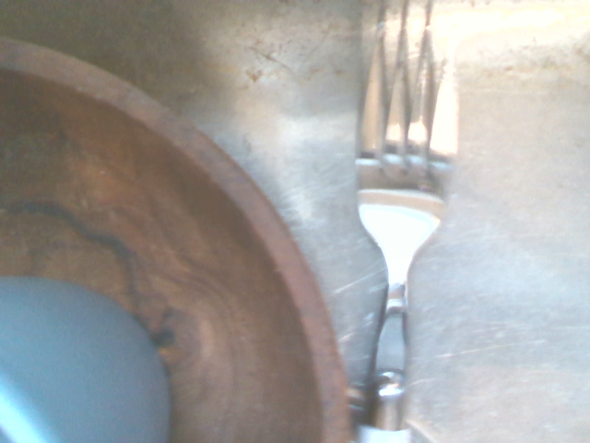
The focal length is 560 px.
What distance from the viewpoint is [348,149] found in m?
0.155

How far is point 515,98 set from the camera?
14.8cm

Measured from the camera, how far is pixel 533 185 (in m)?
0.149

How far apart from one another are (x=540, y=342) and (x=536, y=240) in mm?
27

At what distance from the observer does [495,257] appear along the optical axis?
15.0 centimetres

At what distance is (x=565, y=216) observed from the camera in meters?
0.148

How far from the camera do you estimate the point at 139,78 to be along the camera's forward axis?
15.8 cm

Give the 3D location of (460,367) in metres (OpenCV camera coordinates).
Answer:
(0.044, 0.041, 0.151)

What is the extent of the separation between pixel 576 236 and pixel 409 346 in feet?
0.172

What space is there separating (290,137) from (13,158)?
0.078m

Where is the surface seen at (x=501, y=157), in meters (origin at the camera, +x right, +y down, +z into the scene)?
(0.054, -0.016, 0.149)

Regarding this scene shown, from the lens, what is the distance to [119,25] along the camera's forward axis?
15.8 cm

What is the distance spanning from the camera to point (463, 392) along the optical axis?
151mm

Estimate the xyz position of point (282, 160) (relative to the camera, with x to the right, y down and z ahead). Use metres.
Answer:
(-0.004, -0.016, 0.157)

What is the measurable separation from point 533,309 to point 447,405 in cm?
3.4

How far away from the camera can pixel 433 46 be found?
0.149 m

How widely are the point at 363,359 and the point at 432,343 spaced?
2.0 centimetres

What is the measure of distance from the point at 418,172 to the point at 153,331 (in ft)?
0.282
